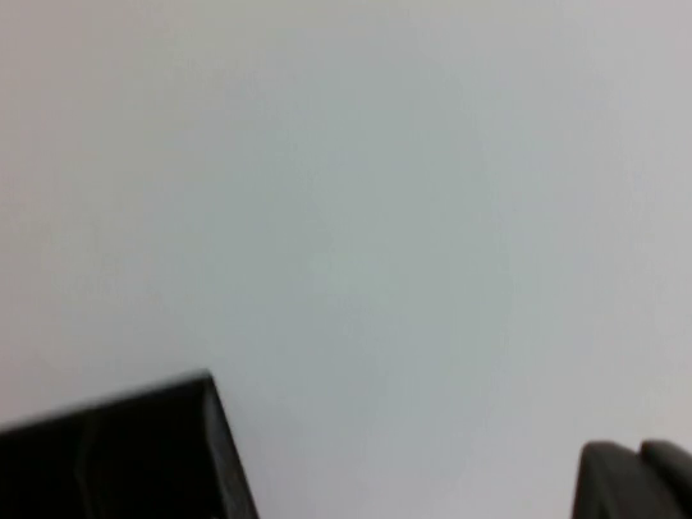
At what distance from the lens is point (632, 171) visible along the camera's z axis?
1.818ft

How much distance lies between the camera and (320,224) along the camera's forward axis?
0.538 metres

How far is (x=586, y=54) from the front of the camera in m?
0.539

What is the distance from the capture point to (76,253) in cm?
52.3

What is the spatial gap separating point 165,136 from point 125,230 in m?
0.069

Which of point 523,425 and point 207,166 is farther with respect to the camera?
point 523,425

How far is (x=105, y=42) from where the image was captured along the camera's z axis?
1.694 feet

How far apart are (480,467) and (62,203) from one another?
36.0 cm

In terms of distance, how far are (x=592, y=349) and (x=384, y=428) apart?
0.542ft

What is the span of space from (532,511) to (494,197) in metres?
0.251

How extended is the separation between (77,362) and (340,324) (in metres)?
0.188

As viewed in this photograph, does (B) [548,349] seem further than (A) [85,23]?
Yes

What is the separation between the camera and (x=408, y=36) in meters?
0.529

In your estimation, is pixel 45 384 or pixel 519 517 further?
pixel 519 517

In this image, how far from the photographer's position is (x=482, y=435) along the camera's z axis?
588 millimetres

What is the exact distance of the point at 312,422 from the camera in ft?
1.880

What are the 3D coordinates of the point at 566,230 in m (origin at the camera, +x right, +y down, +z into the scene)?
(0.155, -0.020, 0.557)

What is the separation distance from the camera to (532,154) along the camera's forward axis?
0.548 m

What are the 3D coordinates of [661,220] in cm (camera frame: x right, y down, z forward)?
(22.3, -2.7, 56.1)

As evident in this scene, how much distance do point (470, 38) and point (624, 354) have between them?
0.843 ft

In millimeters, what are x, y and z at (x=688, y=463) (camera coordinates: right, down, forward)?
(45, 27, 104)
